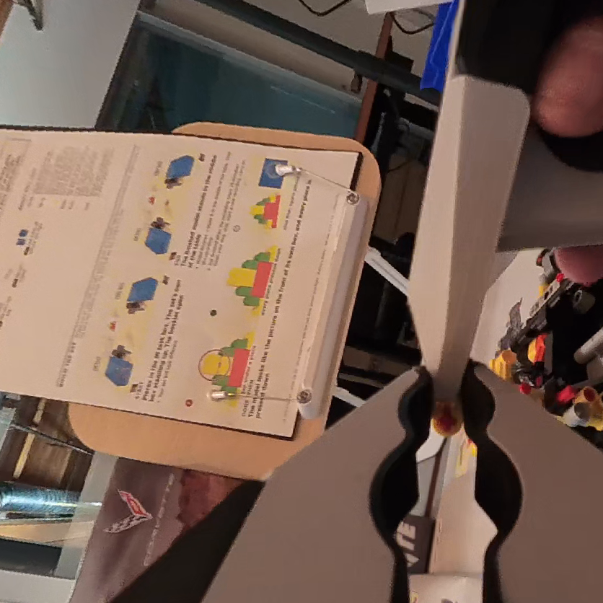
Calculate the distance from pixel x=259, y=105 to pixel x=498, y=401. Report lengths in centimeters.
504.2 centimeters
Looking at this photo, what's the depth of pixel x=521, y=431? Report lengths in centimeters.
9.7 centimeters
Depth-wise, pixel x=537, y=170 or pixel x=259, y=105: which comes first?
pixel x=537, y=170
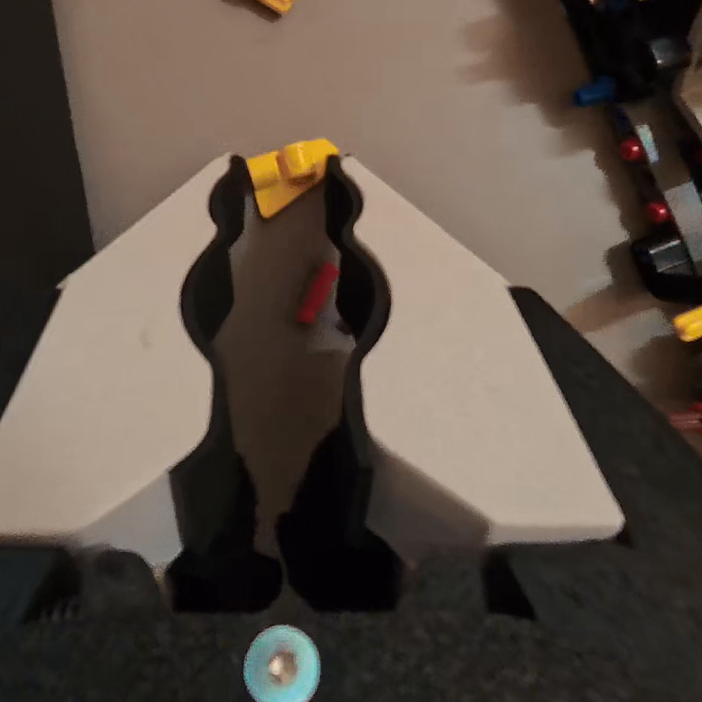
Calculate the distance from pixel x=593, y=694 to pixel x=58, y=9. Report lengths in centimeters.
16.0 centimeters
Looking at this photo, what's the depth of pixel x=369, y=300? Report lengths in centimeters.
10.1 centimeters
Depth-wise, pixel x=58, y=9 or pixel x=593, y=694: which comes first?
pixel x=593, y=694
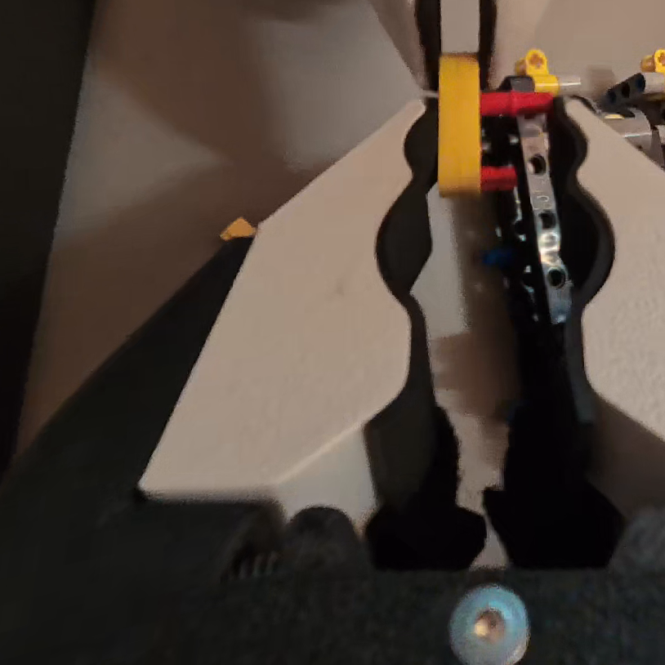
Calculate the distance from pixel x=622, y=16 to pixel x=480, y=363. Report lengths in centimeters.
13.4 centimeters
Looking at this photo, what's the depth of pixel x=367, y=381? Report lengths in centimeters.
7.8 centimeters
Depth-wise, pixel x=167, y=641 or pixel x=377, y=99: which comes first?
pixel x=167, y=641
